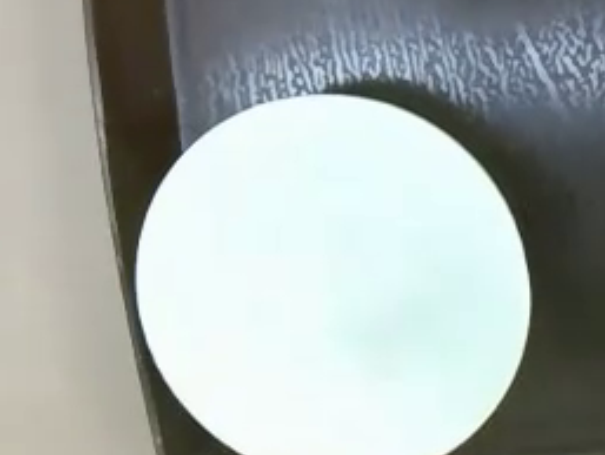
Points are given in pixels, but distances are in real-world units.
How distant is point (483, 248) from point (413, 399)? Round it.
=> About 5 centimetres, straight-line.
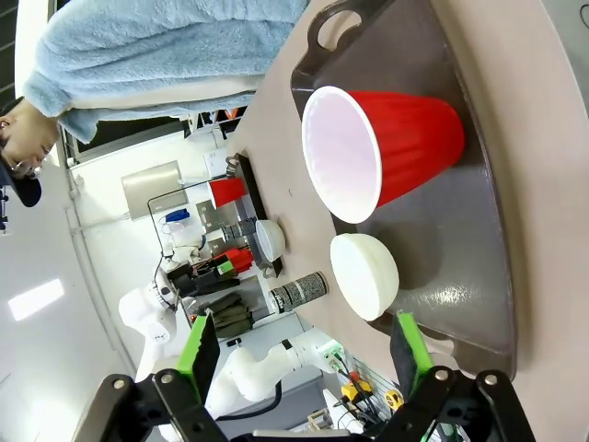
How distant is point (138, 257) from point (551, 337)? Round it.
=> About 462 centimetres, straight-line.
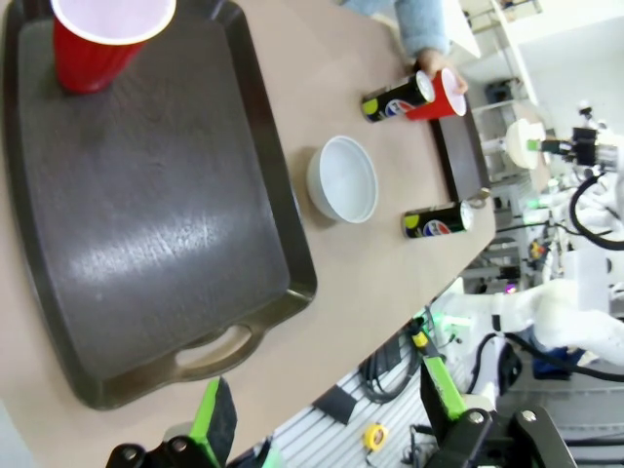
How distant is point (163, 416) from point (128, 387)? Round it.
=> About 6 centimetres, straight-line.
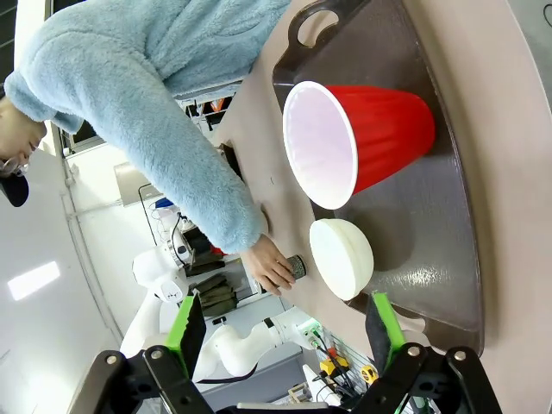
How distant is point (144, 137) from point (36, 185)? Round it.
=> About 378 centimetres, straight-line.
